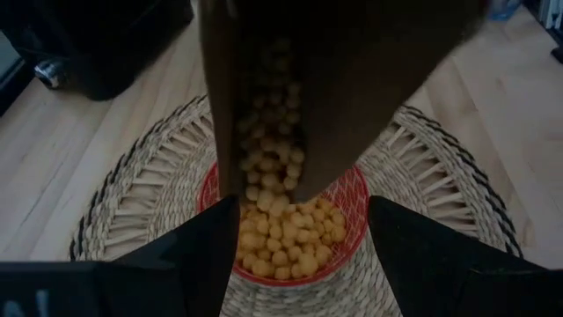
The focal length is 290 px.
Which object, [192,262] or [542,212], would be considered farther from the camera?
[542,212]

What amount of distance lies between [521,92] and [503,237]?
208 millimetres

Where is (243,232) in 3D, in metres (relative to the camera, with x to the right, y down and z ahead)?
(-0.028, 0.050, 0.198)

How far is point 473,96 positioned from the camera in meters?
0.340

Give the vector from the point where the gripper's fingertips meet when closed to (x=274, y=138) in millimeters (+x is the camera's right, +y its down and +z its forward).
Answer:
(-14, -29, 22)

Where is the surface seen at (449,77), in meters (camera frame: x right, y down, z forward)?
(0.213, -0.107, 0.361)

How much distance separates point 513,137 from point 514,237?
4.84 inches

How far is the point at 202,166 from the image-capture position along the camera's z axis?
0.291 metres

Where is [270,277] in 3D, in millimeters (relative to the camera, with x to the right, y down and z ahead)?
(-8, 76, 184)

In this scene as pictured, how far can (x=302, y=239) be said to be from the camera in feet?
0.624

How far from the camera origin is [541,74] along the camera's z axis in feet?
1.177

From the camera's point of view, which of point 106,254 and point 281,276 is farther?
point 106,254

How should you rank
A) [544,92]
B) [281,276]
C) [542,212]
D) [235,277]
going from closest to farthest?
[281,276] → [235,277] → [542,212] → [544,92]

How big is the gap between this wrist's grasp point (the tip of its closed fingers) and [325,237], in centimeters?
8.9

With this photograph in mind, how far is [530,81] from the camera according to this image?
352 mm

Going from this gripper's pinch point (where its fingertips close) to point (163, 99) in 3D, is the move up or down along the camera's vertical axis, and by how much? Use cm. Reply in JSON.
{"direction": "up", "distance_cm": 9.7}

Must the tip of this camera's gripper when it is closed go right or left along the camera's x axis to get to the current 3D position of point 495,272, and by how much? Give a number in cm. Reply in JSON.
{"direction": "right", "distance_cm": 3.1}

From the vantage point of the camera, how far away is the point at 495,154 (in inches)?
11.45

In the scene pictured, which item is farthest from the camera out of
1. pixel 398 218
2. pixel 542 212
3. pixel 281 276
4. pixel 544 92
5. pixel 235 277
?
pixel 544 92

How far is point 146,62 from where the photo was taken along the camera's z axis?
399mm

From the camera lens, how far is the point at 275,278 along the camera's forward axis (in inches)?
7.18

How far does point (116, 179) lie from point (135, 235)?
0.235ft

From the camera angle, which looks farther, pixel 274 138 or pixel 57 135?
pixel 57 135

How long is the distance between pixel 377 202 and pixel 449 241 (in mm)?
32

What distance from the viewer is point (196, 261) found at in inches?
2.58

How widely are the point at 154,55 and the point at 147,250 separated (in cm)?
41.1

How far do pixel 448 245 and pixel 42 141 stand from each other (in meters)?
0.411
